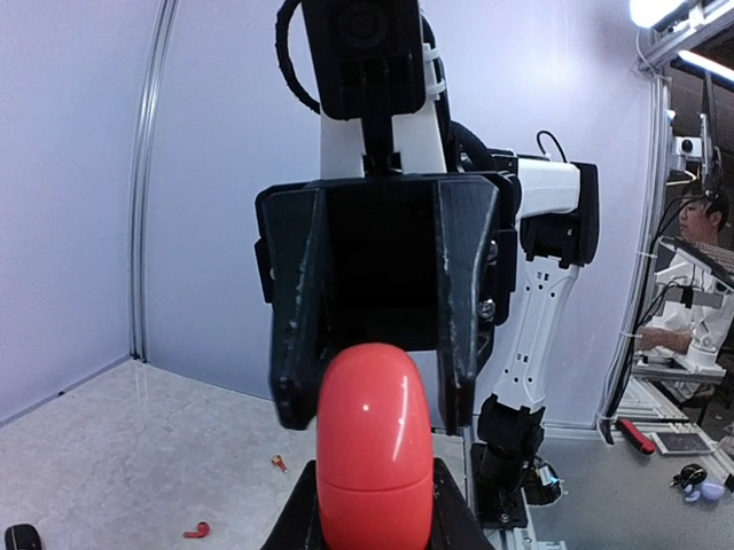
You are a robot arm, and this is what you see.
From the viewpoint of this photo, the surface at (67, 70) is 0.504 m away.
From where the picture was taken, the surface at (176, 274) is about 0.805 m away.
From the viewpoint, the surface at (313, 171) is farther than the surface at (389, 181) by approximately 0.581 m.
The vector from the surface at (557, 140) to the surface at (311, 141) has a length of 0.444 m.
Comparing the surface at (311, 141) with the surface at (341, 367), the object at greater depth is the surface at (311, 141).
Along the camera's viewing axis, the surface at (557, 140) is 0.634 m out.
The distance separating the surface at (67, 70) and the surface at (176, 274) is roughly 0.478 m.
